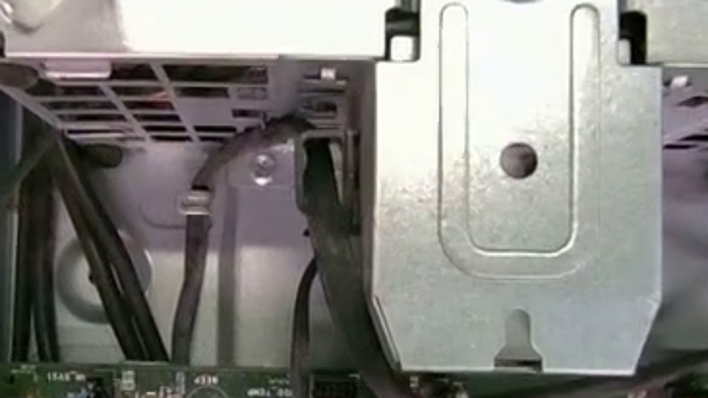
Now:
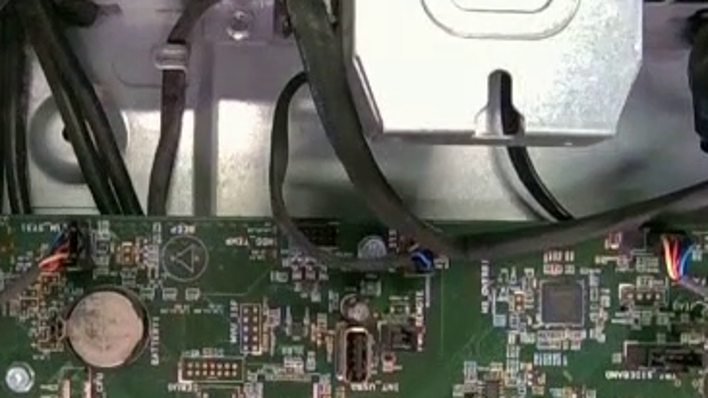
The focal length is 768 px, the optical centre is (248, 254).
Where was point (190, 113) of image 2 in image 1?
[214, 252]
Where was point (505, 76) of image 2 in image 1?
[524, 315]
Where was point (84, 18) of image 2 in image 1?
[109, 161]
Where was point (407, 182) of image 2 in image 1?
hidden
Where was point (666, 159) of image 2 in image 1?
[693, 303]
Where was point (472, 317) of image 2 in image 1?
out of view
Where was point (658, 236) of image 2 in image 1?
out of view
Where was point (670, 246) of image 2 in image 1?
out of view
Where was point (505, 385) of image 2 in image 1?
out of view
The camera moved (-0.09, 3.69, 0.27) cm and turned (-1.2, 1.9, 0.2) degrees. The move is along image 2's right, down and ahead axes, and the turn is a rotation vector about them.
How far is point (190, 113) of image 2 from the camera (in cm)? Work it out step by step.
Same point in image 1: (214, 252)
Lens distortion: small
Without the rotation = (214, 252) rotated by (1.2, -1.9, -0.2) degrees = (188, 236)
Parallax in y = 236 - 113 = 123 px
Pixels from centre = 236 - 254 = -18 px
Depth = (focal length × move down - pixels from centre × move ahead) / parallax = (768 × 3.69 - (-18) × 0.27) / 123 = (2833.92 - (-4.86)) / 123 = 2838.78 / 123 = 23.1 cm
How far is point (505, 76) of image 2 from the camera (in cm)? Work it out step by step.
Same point in image 1: (524, 315)
Lens distortion: small
Without the rotation = (524, 315) rotated by (1.2, -1.9, -0.2) degrees = (495, 297)
Parallax in y = 297 - 76 = 221 px
Pixels from centre = 297 - 254 = 43 px
Depth = (focal length × move down - pixels from centre × move ahead) / parallax = (768 × 3.69 - 43 × 0.27) / 221 = (2833.92 - 11.61) / 221 = 2822.31 / 221 = 12.8 cm
